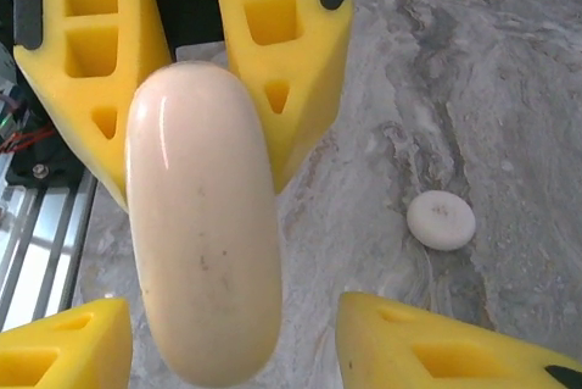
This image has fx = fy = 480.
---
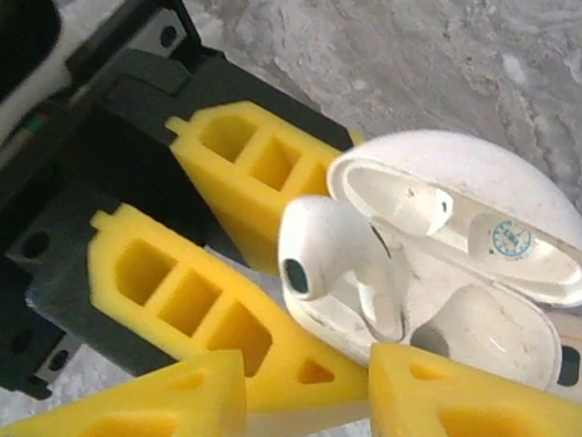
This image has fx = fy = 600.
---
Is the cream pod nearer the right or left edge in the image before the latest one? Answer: left
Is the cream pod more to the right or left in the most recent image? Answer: right
